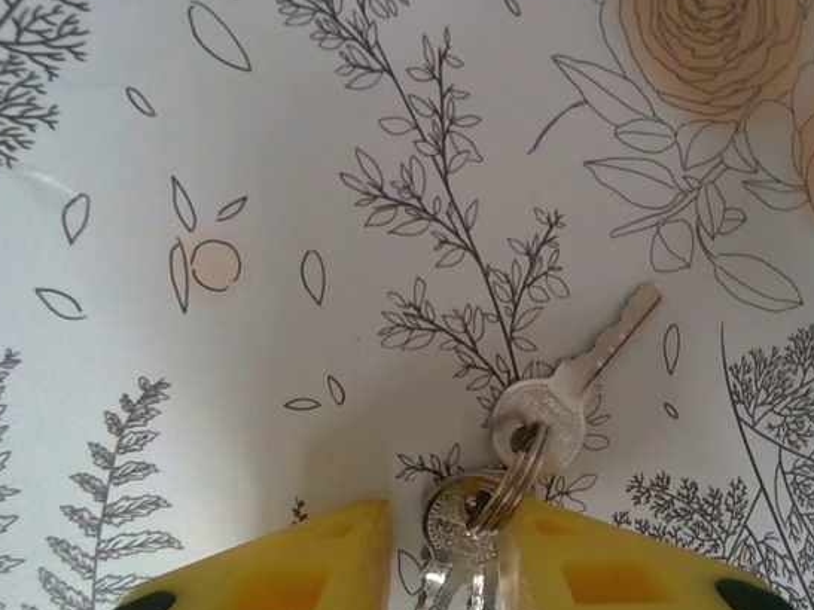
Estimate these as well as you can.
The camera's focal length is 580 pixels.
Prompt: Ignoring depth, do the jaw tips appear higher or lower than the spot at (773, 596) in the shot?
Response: higher

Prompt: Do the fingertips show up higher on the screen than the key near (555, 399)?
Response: no

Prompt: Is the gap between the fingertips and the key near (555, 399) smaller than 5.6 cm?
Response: yes

